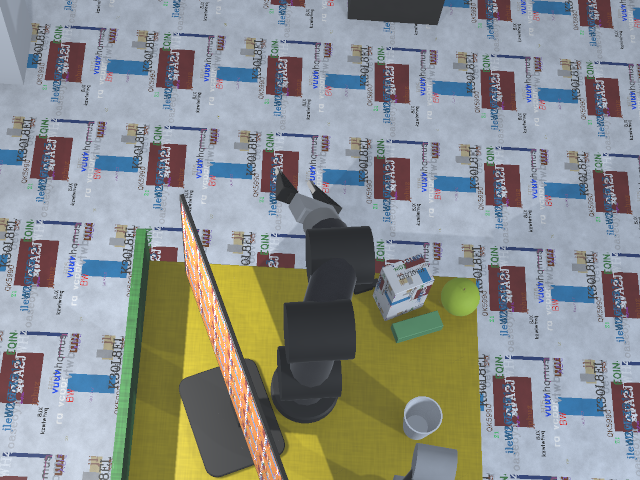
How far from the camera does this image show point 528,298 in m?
3.385

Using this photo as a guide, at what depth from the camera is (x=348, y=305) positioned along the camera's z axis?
196.2 centimetres

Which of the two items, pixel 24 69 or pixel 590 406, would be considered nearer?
pixel 590 406

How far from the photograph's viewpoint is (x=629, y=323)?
11.082 ft

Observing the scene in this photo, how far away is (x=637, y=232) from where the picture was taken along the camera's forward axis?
3509 mm

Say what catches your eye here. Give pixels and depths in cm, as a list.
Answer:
- box (403, 286): 227.5 cm
- cup (421, 417): 232.4 cm

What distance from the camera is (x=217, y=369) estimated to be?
2325 millimetres

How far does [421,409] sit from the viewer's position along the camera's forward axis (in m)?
2.298

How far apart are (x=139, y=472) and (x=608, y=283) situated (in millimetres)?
1762

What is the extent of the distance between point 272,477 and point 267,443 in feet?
0.345

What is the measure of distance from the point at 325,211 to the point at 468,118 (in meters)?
1.592

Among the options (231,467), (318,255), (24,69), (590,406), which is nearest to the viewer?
(318,255)

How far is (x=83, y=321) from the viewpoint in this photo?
3.242m

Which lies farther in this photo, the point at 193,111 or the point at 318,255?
the point at 193,111

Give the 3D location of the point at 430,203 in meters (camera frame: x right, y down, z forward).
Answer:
(0.347, -0.115, 3.492)

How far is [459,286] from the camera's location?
2.375 metres

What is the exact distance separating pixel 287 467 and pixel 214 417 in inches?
7.13

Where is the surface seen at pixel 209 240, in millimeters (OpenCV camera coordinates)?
(-336, 2, 3380)
